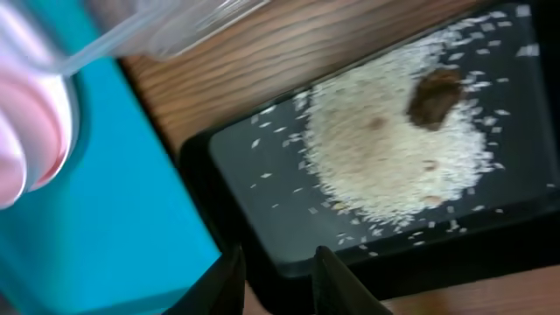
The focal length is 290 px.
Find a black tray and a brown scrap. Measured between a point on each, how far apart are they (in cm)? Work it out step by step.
Black tray: at (254, 175), depth ≈ 25.2 cm
Brown scrap: at (435, 96), depth ≈ 19.2 cm
Difference across the image ≈ 14.0 cm
Depth difference = 25.2 - 19.2 = 6.0 cm
Straight-line distance = √(difference across the image² + depth difference²) = √(14.0² + 6.0²) = 15.2 cm
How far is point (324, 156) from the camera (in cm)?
23.4
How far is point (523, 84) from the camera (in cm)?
19.4
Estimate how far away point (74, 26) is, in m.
0.231
